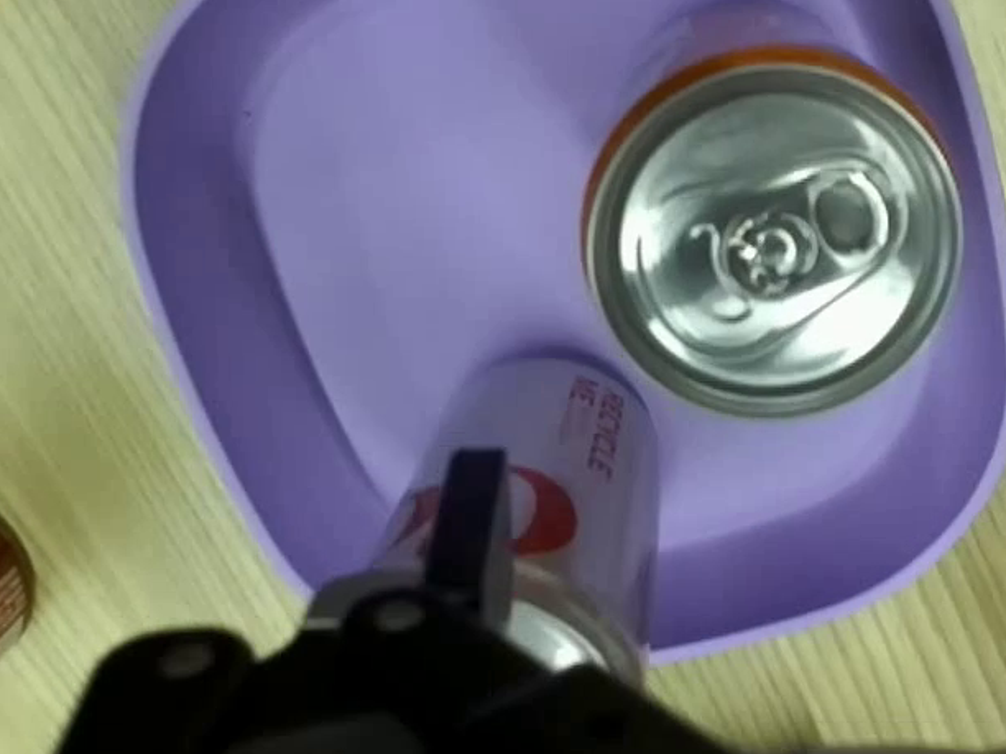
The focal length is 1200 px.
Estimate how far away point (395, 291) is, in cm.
29.2
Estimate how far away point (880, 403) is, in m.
0.293
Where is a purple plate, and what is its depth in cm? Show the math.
Pixel: (388, 66)
Edges: (176, 371), (990, 145)
Size in the image = sqrt((990 - 176)^2 + (371 - 145)^2) = 845 px
Actual size: about 18.4 cm
Depth = focal length * actual size / size in the image = 1200 * 18.4 / 845 = 26.1 cm
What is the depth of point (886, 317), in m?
0.175
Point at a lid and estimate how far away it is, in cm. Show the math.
Pixel: (775, 209)
Edges: (610, 321), (942, 155)
Size in the image = sqrt((942 - 610)^2 + (321 - 155)^2) = 371 px
Actual size: about 5.3 cm
Depth = focal length * actual size / size in the image = 1200 * 5.3 / 371 = 17.1 cm
